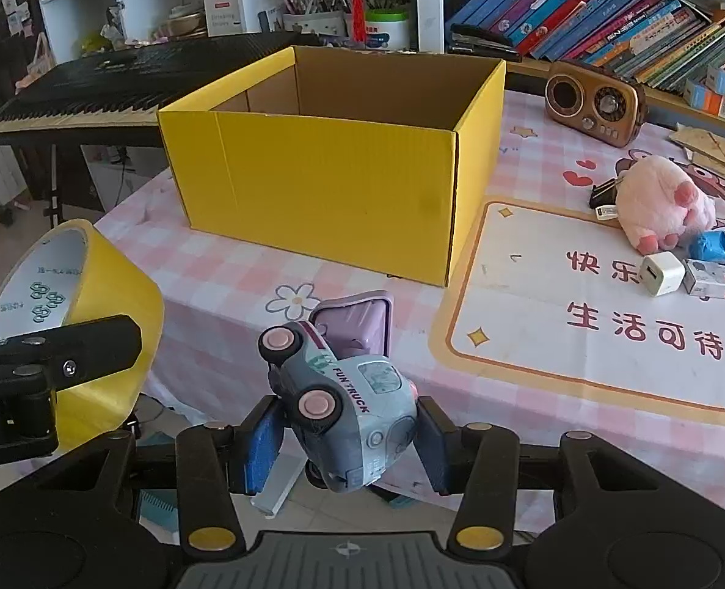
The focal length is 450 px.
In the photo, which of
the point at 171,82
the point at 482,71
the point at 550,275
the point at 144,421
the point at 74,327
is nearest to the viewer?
the point at 74,327

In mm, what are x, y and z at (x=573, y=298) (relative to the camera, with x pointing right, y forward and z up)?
(154, 307, -3)

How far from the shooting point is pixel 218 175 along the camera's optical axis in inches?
13.16

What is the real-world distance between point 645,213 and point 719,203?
8.38 inches

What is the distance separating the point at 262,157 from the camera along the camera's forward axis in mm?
304

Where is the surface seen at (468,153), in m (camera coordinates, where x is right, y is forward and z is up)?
(0.069, 0.280, 0.091)

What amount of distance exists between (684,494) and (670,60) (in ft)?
2.69

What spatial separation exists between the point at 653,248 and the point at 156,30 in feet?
3.99

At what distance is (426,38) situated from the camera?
0.66 metres

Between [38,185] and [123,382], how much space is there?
8.352ft

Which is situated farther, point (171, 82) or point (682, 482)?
point (171, 82)

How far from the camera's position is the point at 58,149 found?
3.582ft

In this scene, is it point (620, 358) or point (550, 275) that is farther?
point (550, 275)

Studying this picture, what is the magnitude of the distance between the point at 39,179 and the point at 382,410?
2.59 m

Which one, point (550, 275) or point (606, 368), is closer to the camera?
point (606, 368)

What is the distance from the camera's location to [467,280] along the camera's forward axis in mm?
325

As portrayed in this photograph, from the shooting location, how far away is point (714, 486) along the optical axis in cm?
21.3

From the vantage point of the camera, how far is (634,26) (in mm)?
563

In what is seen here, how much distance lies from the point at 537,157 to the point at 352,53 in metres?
0.23

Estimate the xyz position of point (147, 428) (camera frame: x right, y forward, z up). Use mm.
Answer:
(-556, 1055, -349)

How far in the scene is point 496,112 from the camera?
37.8cm

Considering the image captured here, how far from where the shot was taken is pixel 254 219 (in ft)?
1.15

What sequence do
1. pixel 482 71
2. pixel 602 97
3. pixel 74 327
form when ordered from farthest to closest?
pixel 602 97 > pixel 482 71 > pixel 74 327
